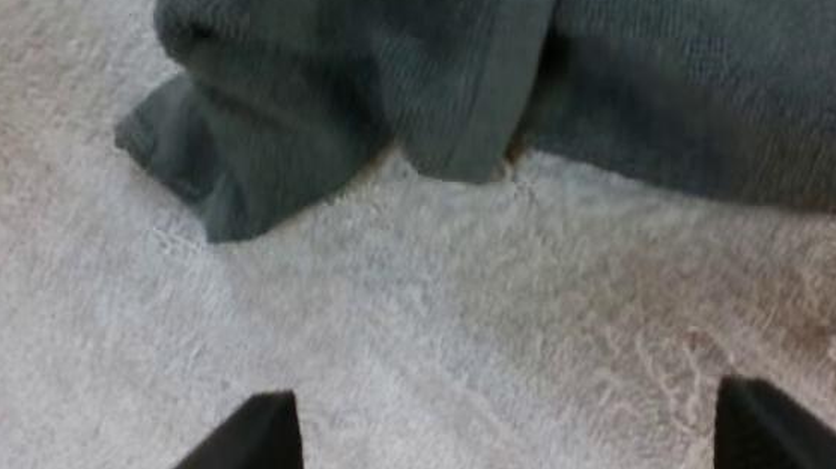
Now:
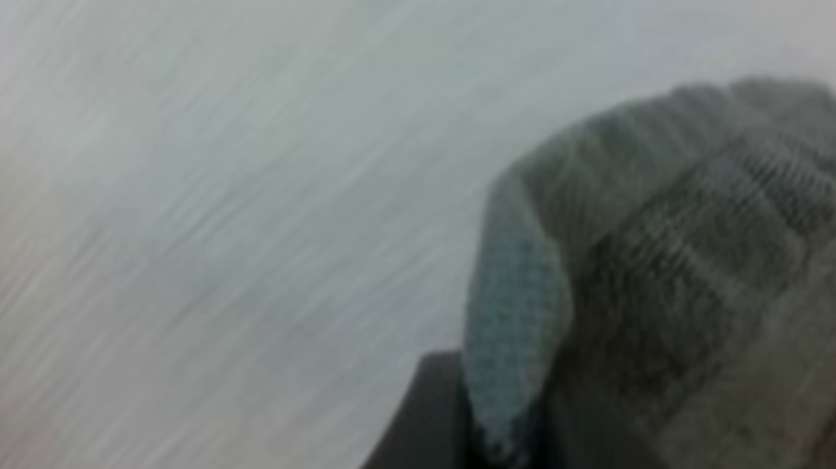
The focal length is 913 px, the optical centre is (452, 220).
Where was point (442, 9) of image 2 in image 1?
out of view
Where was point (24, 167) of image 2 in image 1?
out of view
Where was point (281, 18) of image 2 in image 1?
out of view
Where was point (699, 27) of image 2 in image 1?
out of view
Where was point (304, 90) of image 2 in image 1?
out of view
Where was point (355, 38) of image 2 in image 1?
out of view
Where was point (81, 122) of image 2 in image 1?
out of view
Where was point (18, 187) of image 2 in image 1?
out of view
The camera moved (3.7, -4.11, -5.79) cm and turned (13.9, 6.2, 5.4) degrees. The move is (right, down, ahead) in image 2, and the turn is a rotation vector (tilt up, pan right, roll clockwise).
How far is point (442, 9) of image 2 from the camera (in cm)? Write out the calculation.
In image 1: out of view, so can't triangulate
Estimated depth: about 38.9 cm
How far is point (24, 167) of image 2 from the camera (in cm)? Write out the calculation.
In image 1: out of view, so can't triangulate
Estimated depth: about 39.7 cm
